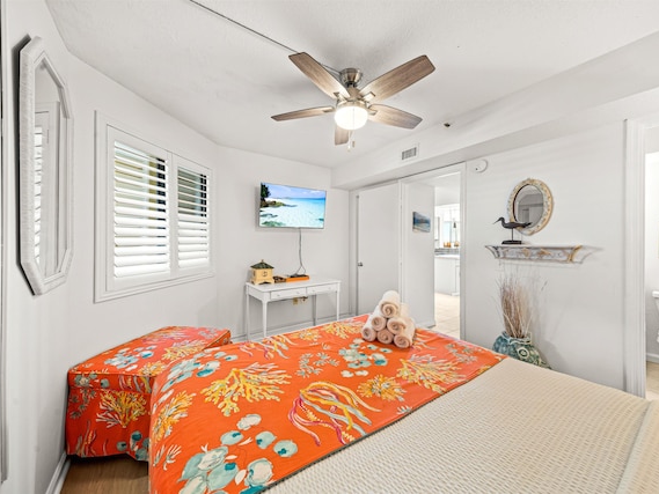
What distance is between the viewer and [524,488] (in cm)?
64

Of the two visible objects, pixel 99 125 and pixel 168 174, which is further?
pixel 168 174

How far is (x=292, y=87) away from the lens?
6.43ft

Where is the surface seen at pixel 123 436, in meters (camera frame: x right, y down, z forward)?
(-1.19, 1.10, 1.57)

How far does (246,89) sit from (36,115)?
1.24m

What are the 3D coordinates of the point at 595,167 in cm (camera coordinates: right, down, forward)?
(201, -60, 194)

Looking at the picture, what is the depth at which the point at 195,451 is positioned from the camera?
0.77 m

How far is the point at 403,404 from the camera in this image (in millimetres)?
996

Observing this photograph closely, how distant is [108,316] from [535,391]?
2515 millimetres

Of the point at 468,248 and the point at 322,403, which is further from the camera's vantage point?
the point at 468,248

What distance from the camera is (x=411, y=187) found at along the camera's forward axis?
11.7 ft

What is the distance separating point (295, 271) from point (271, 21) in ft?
9.38

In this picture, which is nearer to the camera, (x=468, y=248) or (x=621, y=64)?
(x=621, y=64)

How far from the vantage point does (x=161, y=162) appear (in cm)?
238

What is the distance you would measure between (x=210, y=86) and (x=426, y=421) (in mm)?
2413

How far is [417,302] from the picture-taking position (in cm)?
366

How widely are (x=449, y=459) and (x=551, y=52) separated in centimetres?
221

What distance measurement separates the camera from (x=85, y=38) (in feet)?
5.09

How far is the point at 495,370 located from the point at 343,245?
10.3ft

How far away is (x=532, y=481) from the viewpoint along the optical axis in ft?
2.16

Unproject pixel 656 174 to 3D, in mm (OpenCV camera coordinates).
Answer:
(3290, -734, 2573)

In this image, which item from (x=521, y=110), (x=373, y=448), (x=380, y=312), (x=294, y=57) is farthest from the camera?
(x=521, y=110)

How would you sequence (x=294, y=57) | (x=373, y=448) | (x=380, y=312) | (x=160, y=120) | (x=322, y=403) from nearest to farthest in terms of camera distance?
(x=373, y=448), (x=322, y=403), (x=294, y=57), (x=380, y=312), (x=160, y=120)
